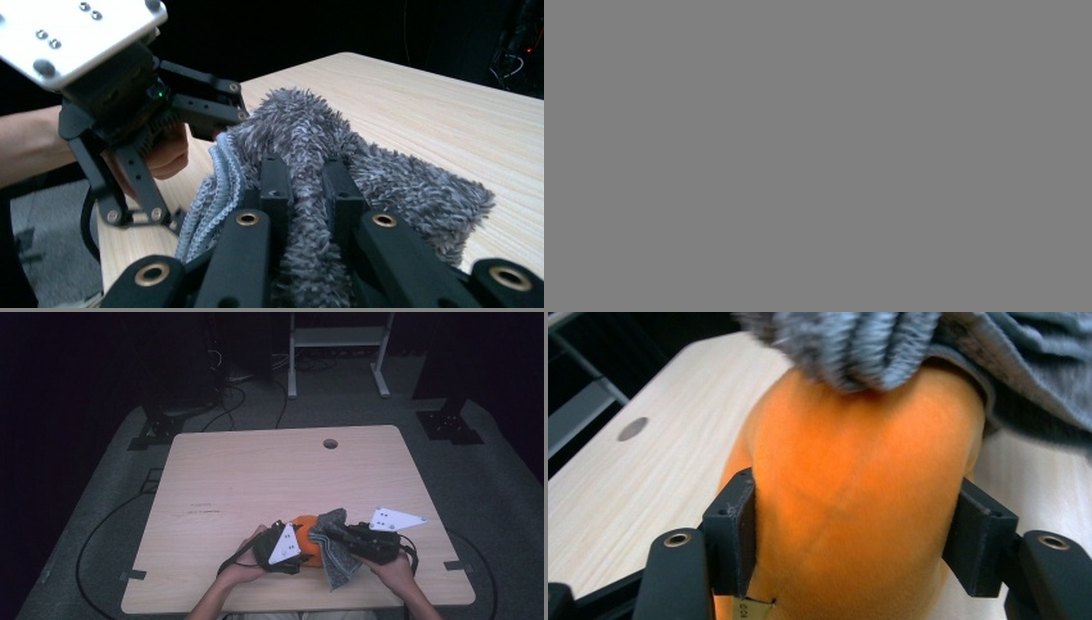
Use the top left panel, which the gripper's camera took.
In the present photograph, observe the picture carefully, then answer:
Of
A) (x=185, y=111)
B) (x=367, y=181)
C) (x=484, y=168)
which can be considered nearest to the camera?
(x=367, y=181)

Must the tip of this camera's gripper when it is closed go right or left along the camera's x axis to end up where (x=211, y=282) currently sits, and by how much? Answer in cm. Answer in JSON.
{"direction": "left", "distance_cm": 2.0}

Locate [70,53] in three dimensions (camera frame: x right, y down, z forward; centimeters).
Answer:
(-8.0, -4.0, 10.9)

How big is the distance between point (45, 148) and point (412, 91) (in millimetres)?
508

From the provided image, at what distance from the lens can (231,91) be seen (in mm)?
184

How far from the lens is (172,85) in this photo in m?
0.183

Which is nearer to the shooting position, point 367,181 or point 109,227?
point 367,181

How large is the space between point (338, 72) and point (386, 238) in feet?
1.893

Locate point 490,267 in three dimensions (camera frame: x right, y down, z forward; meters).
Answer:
(0.042, 0.022, 0.053)

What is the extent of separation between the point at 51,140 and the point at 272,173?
243 mm

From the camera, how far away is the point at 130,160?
0.159 metres

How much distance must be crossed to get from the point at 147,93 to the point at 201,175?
0.640 ft

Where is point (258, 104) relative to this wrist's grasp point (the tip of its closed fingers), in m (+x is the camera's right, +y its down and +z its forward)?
(-0.032, -0.095, 0.390)

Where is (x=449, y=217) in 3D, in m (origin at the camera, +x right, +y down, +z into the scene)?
(0.057, 0.020, 0.088)

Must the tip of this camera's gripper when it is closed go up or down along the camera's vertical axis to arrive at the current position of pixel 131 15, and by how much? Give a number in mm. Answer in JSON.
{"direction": "up", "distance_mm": 66}

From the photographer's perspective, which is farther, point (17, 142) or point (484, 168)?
point (484, 168)

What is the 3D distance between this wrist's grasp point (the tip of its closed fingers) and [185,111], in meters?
0.095

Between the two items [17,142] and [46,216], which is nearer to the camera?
[17,142]

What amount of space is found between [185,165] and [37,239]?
1422 millimetres

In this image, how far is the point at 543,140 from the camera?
332 millimetres

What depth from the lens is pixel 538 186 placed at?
275 mm

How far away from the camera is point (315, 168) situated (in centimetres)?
9.1

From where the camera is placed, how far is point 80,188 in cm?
149.3

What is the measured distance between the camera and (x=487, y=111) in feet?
1.319

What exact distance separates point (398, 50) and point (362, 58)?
3.056ft

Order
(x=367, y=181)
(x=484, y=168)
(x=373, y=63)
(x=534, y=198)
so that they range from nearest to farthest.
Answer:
(x=367, y=181) → (x=534, y=198) → (x=484, y=168) → (x=373, y=63)

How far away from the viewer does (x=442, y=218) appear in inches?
3.47
